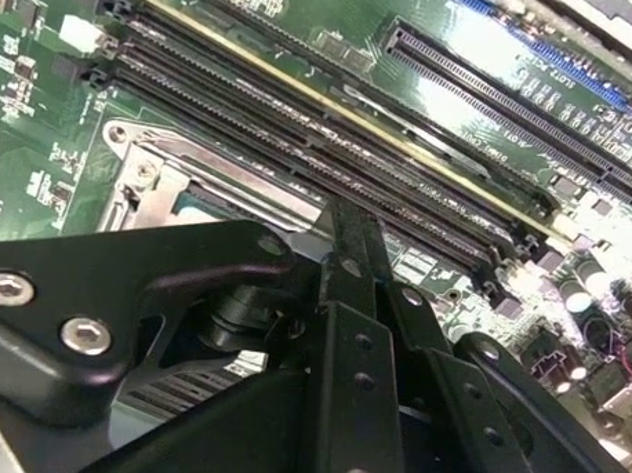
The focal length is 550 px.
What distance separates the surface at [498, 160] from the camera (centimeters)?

about 17.3 centimetres

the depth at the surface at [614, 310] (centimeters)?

about 19.7 centimetres

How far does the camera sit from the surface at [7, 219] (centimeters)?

about 19.4 centimetres

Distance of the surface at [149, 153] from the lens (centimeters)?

about 17.3 centimetres

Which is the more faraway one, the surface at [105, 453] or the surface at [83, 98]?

the surface at [83, 98]

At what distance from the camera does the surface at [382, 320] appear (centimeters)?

about 11.8 centimetres

